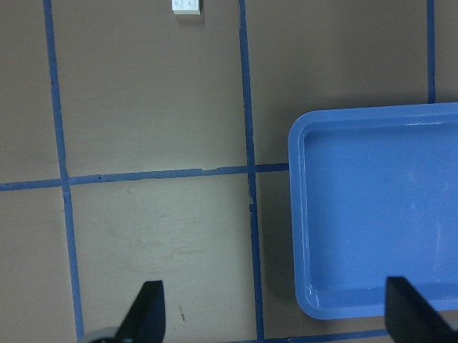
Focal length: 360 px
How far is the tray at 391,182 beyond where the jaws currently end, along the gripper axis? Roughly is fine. Approx. 32cm.
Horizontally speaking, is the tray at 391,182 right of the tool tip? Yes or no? Yes.
